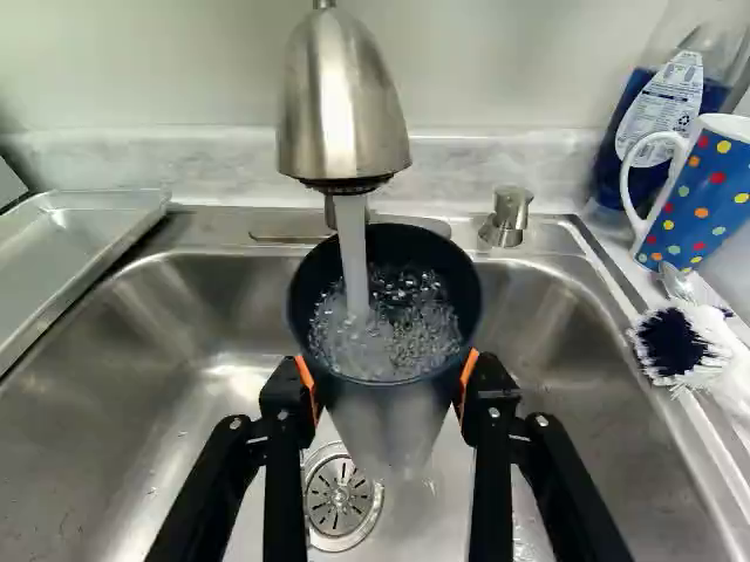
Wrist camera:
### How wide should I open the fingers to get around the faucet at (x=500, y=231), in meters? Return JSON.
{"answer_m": 0.043}

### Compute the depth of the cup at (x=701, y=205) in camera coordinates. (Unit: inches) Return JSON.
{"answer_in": 9.9}

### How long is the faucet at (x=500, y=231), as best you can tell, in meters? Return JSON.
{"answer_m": 0.070}

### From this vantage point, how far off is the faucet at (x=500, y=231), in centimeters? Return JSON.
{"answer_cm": 34.3}

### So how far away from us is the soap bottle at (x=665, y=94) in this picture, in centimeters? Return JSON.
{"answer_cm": 26.8}

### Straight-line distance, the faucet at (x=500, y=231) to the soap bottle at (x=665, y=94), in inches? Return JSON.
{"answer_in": 7.9}

